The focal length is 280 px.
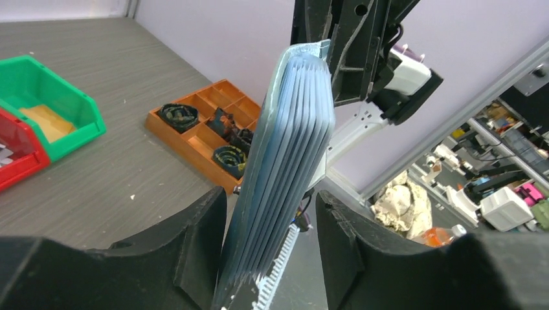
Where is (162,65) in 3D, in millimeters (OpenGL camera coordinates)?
(-342, 281, -855)

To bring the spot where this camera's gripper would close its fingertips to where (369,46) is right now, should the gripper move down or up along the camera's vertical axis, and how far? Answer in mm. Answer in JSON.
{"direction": "up", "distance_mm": 103}

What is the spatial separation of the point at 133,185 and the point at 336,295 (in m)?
0.536

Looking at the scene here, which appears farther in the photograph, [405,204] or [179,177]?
[405,204]

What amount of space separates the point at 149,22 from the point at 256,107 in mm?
478

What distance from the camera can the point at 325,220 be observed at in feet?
0.352

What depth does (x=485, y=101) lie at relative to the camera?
71.3 centimetres

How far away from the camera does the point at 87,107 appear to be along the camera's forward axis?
522mm

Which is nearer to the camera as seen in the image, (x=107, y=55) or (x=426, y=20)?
(x=426, y=20)

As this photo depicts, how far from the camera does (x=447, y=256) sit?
38 millimetres

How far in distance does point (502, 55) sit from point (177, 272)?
88.0 centimetres

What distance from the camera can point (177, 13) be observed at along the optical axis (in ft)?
2.968

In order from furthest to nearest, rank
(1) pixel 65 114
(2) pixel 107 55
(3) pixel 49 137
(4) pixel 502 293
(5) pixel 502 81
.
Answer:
1. (2) pixel 107 55
2. (5) pixel 502 81
3. (1) pixel 65 114
4. (3) pixel 49 137
5. (4) pixel 502 293

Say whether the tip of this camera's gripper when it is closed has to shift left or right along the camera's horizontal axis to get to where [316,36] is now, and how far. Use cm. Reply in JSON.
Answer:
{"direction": "right", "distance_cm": 3.1}

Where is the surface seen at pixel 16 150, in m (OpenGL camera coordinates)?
(-0.417, 0.011, -0.448)

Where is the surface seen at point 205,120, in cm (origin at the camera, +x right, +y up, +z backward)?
(-17.4, 9.2, -70.9)

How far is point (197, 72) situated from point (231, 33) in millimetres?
171

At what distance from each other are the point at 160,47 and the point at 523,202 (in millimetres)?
4899

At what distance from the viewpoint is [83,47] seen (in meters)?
0.717

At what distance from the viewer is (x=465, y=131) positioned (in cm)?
92.1

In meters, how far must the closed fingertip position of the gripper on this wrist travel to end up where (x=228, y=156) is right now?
0.521

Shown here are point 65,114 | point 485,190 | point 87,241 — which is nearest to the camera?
point 87,241

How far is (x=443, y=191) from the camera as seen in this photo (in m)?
1.367

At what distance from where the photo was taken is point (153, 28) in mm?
957

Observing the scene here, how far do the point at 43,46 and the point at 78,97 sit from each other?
0.867 feet

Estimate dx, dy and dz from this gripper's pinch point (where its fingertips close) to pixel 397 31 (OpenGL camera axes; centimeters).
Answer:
(14.1, 16.0, -16.4)

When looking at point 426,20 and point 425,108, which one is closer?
point 426,20
